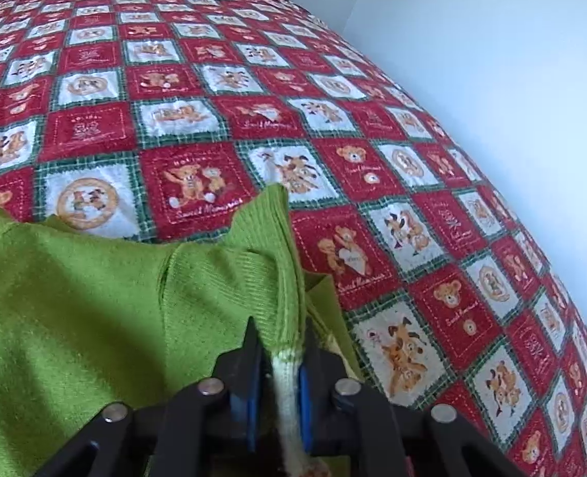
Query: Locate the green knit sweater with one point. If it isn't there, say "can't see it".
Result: (72, 322)
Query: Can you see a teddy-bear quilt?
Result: yes
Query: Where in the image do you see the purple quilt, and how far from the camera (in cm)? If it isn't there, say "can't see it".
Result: can't see it
